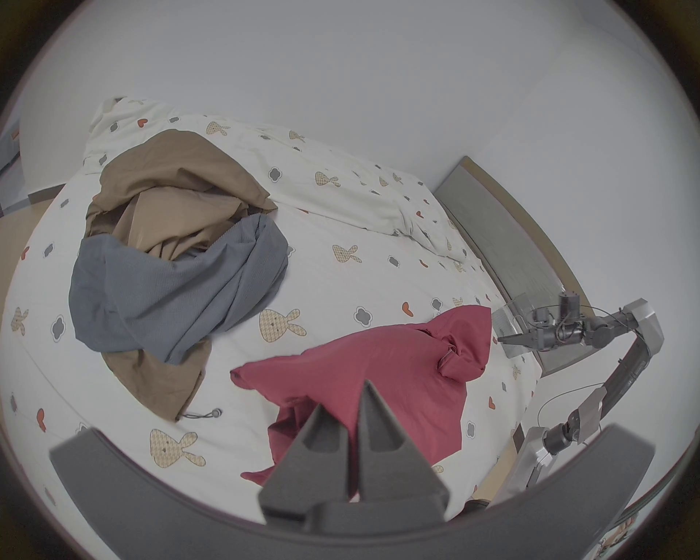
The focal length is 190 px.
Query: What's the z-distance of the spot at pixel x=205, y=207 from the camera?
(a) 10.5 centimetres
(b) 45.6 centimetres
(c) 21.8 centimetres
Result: c
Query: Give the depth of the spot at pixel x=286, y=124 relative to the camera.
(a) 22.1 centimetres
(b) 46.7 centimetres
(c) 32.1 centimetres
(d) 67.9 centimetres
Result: d
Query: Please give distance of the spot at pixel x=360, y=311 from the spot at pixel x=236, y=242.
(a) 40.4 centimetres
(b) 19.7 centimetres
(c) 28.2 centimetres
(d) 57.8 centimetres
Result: c
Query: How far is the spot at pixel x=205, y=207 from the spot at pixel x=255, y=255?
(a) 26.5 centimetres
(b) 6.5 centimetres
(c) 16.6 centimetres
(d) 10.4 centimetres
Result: d
